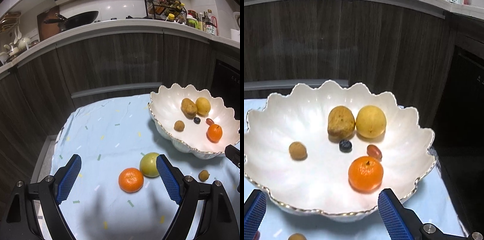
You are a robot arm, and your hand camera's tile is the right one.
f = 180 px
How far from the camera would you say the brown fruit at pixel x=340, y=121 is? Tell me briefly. It's 30.6 centimetres away.
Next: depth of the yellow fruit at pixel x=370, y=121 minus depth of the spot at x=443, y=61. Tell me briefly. Something like -39.2 centimetres.
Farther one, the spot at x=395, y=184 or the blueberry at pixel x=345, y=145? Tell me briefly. The blueberry at pixel x=345, y=145, by depth.
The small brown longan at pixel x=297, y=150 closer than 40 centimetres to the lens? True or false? True
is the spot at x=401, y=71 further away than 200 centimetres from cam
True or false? False
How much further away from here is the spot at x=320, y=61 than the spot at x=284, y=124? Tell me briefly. It's 32.0 centimetres farther away.
